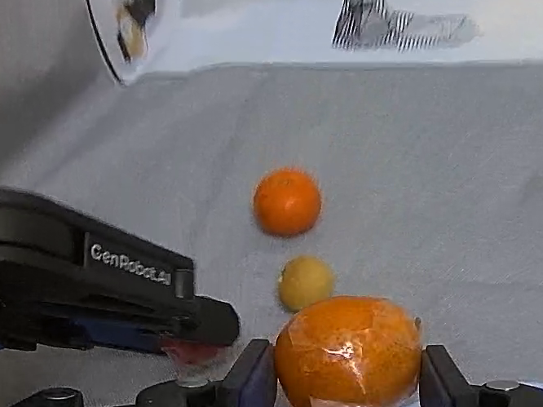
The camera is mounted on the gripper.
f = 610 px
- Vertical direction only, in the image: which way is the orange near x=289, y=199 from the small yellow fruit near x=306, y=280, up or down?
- Up
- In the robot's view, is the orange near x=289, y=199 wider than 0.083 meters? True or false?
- False
